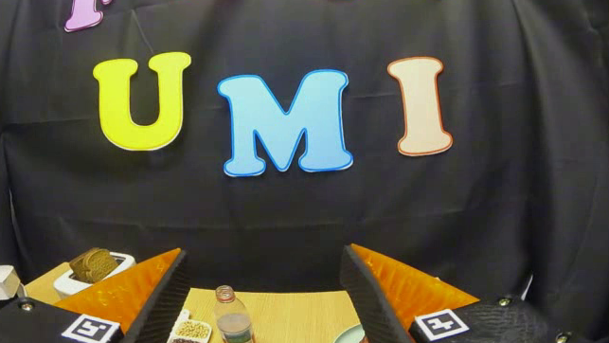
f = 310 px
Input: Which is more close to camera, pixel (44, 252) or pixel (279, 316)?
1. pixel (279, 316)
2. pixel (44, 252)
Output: 1
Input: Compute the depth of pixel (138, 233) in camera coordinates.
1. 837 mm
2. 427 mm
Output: 1
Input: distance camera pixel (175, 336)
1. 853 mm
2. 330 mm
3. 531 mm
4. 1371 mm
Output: 3
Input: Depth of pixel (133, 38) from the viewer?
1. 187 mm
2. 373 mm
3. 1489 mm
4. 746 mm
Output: 4
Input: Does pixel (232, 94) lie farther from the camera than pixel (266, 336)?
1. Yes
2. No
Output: 1
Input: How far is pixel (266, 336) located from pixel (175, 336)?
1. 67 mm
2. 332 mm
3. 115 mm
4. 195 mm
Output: 4
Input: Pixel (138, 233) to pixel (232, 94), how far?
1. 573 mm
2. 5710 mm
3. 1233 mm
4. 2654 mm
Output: 1
